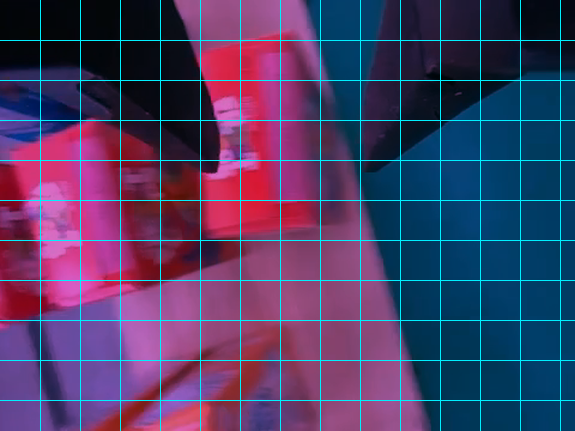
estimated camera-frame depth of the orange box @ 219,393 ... 16.7 cm
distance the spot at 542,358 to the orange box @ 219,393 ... 34.4 cm
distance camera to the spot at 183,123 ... 8.7 cm
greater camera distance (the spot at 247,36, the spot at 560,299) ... the spot at 560,299
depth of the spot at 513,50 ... 3.4 cm
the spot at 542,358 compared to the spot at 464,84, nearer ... the spot at 464,84
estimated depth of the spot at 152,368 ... 29.4 cm
